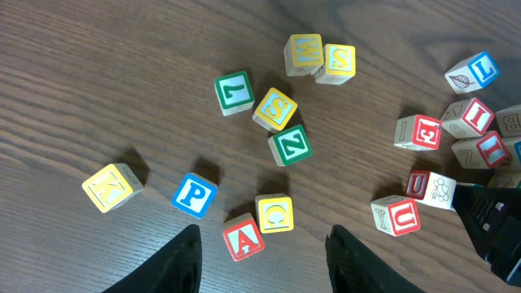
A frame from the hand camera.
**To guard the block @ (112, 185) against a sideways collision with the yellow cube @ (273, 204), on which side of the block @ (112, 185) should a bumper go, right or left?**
right

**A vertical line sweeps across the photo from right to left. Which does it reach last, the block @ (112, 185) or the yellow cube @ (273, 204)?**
the block

